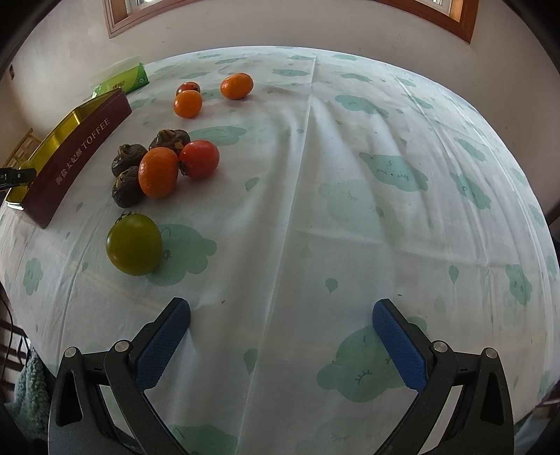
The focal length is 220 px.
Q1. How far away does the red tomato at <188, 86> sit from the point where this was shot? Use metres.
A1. roughly 0.213 metres

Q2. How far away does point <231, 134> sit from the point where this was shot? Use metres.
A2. roughly 0.187 metres

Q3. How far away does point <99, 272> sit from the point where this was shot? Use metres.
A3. roughly 0.118 metres

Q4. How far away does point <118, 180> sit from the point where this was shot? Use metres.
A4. roughly 0.131 metres

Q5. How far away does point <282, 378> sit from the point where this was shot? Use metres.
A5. roughly 0.093 metres

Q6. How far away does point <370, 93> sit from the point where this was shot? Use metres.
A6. roughly 0.253 metres

